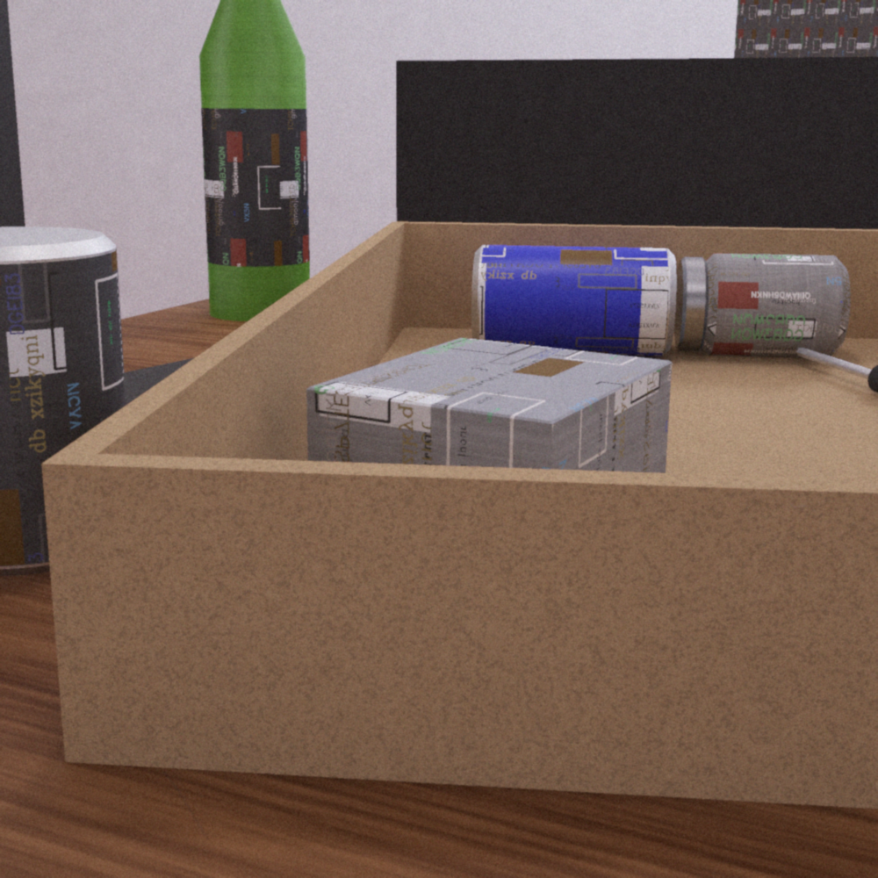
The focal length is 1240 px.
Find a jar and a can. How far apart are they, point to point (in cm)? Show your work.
Jar: at (761, 305), depth ≈ 73.7 cm
Can: at (575, 298), depth ≈ 74.0 cm
Difference across the image ≈ 11.1 cm
Depth difference = 74.0 − 73.7 = 0.3 cm
Total distance = √(difference across the image² + depth difference²) = √(11.1² + 0.3²) = 11.1 cm
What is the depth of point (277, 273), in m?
0.898
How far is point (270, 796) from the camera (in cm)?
28.6
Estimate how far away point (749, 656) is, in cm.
27.5
